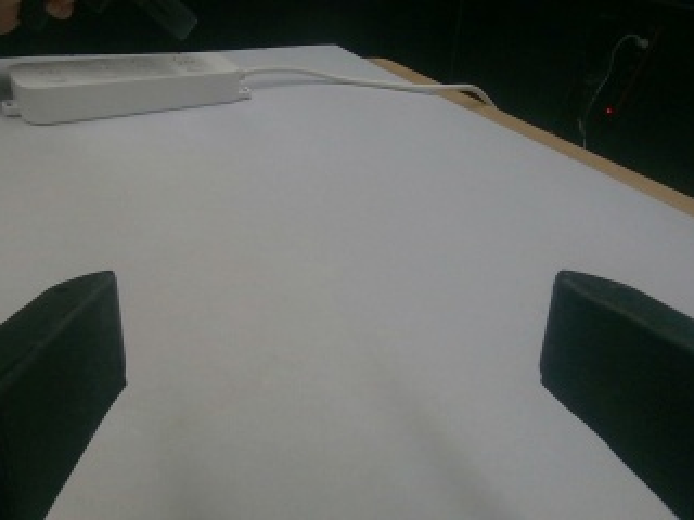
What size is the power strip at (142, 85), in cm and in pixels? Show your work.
Real span ≈ 20.5 cm
Edges: (13, 95), (242, 78)
Span in the image = sqrt((242 - 13)^2 + (95 - 78)^2) = 230 px
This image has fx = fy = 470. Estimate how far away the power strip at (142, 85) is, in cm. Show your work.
Distance from the camera = focal length * real span / span in the image = 470 * 20.5 / 230 = 41.9 cm
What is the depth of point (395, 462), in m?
0.19
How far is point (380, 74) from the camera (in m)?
0.62
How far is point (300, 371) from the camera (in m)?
0.22
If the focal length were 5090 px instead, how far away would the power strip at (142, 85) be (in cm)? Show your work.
Distance from the camera = focal length * real span / span in the image = 5090 * 20.5 / 230 = 453.7 cm
